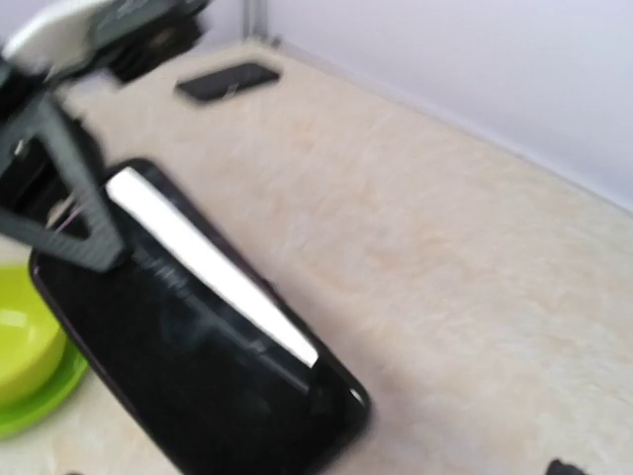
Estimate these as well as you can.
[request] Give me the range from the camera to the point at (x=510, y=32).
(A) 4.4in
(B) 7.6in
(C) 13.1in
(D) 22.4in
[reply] D
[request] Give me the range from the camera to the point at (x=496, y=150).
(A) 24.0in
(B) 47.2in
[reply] A
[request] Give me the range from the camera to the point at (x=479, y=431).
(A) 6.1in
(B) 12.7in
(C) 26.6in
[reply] B
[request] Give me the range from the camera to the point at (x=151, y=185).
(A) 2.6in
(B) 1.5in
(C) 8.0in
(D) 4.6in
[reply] C
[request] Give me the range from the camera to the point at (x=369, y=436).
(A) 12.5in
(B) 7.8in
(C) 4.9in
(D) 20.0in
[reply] A
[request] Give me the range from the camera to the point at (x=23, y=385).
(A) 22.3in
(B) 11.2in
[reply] B
